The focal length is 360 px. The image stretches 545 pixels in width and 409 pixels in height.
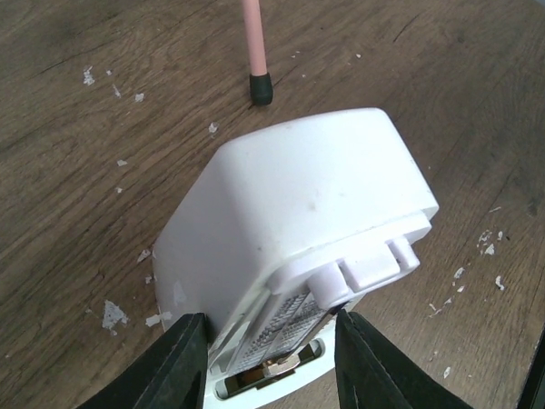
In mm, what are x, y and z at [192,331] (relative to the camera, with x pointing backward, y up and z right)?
(-80, -29, -18)

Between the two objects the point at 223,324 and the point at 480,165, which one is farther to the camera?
the point at 480,165

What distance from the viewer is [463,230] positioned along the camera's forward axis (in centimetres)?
30.4

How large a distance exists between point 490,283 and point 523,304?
3.1 centimetres

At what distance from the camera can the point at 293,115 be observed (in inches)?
12.52

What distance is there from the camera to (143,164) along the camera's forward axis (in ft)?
0.891

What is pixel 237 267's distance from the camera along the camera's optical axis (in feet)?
0.217

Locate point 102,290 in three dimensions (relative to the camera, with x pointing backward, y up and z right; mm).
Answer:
(-231, -56, -112)

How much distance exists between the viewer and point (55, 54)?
29.7 centimetres

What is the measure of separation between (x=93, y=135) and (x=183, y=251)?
0.697 feet

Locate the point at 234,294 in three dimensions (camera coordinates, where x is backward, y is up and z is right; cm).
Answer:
(-7.0, -1.8, -0.7)

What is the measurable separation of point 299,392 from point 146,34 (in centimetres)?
32.2

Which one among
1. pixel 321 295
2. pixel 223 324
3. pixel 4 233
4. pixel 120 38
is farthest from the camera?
pixel 120 38

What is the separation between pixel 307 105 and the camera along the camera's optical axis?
0.326 metres

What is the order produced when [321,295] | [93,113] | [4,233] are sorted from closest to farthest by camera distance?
1. [321,295]
2. [4,233]
3. [93,113]

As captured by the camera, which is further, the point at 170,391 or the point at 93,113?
the point at 93,113

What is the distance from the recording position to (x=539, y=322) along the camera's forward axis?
283 millimetres

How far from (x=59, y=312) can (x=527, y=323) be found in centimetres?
34.3

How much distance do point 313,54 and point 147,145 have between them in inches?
7.42

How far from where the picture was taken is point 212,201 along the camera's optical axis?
0.072m

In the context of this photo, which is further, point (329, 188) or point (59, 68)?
point (59, 68)

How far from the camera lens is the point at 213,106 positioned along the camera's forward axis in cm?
30.6

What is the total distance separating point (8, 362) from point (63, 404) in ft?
0.134
